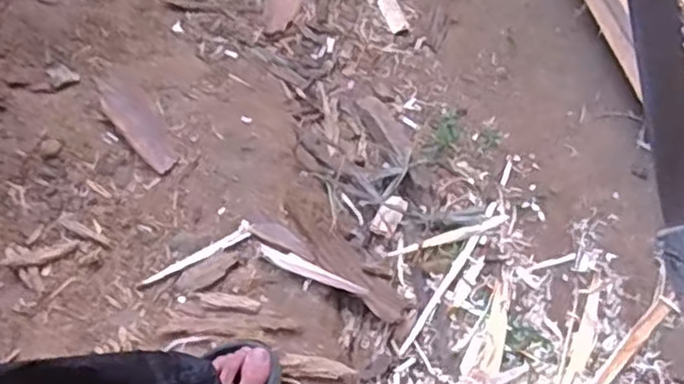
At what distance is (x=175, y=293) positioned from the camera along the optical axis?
811mm

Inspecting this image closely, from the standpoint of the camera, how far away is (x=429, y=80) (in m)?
1.039

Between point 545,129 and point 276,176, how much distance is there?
357 mm

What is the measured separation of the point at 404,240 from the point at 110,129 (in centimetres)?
40.2

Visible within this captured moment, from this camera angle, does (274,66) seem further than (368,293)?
Yes

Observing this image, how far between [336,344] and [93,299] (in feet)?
0.906

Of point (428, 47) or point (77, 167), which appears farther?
point (428, 47)

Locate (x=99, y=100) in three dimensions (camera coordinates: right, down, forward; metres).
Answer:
(-0.315, -0.118, 0.962)

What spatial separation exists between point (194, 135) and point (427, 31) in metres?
0.391

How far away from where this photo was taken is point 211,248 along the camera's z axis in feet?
2.721

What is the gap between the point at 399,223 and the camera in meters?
0.909

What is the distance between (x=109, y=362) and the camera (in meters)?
0.455

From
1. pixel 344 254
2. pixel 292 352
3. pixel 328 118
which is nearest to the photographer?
pixel 292 352

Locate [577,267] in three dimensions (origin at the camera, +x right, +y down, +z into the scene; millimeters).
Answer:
(285, 92, 834)

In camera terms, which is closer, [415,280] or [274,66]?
[415,280]

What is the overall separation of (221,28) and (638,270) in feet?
2.224

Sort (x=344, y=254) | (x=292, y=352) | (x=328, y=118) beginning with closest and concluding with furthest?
1. (x=292, y=352)
2. (x=344, y=254)
3. (x=328, y=118)

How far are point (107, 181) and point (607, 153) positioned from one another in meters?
0.621

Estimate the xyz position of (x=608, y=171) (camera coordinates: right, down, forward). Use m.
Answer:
(0.331, -0.026, 0.860)

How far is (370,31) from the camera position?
108.3 centimetres

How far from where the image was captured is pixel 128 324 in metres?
0.790

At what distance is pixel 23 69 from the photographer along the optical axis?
980 millimetres

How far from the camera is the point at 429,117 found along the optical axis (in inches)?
39.51
